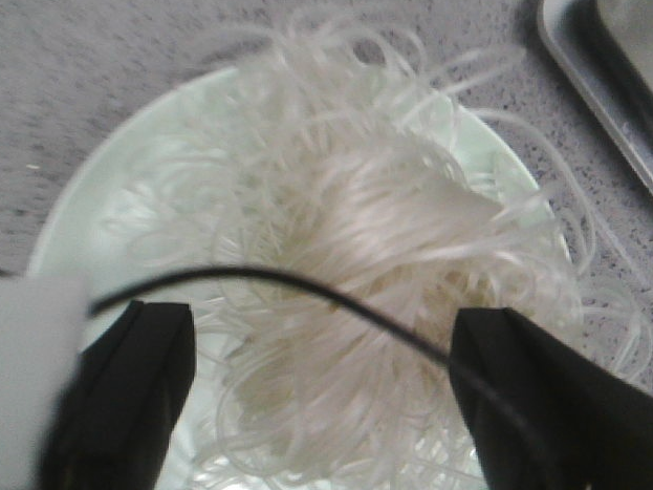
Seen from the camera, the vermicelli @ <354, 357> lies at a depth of 166 mm.
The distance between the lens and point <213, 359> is 179 mm.
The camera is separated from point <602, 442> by 71 mm.
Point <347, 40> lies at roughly 205 mm from the camera.
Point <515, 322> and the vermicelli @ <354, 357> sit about 74 mm from each other.
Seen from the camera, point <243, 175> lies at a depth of 190 mm.
